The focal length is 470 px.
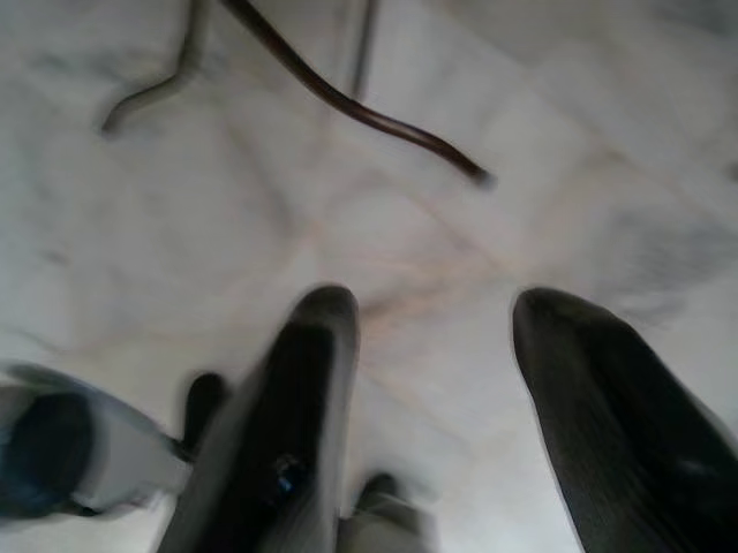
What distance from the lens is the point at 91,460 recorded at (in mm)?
310

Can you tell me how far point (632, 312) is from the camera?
0.654 metres

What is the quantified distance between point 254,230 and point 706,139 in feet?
2.553

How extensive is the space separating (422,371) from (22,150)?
0.819m

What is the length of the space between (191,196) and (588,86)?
71.4 cm

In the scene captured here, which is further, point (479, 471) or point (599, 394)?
point (479, 471)

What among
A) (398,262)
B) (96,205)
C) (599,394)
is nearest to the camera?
(599,394)

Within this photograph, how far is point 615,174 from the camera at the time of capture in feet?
2.532

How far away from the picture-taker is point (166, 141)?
2.692 ft

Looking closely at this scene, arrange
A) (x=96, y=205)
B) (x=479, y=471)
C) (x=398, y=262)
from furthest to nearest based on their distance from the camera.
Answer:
(x=96, y=205), (x=398, y=262), (x=479, y=471)

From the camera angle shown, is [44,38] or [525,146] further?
[44,38]

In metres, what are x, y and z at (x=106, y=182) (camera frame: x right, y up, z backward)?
(-0.464, 0.163, -0.817)

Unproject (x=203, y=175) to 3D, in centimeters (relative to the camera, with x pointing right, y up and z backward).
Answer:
(-28.5, 17.0, -79.9)

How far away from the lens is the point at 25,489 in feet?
0.908

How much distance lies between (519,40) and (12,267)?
0.974 metres

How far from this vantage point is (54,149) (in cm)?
83.9

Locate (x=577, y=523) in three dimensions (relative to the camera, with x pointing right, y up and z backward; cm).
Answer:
(3.4, -4.0, -7.5)

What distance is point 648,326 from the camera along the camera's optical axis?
644 mm

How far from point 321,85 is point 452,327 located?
36.2 cm

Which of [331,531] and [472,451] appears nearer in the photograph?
[331,531]

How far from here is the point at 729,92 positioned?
80.6 centimetres

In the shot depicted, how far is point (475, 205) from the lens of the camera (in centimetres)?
71.7

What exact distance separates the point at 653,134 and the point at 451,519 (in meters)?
0.702
